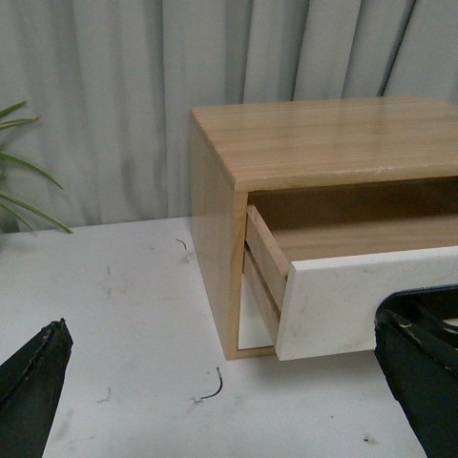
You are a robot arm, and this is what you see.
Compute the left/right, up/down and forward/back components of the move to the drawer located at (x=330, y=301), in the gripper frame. Right: 3.3 inches, down: 3.2 inches, forward: 4.0 inches
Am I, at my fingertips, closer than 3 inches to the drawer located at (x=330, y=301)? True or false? False
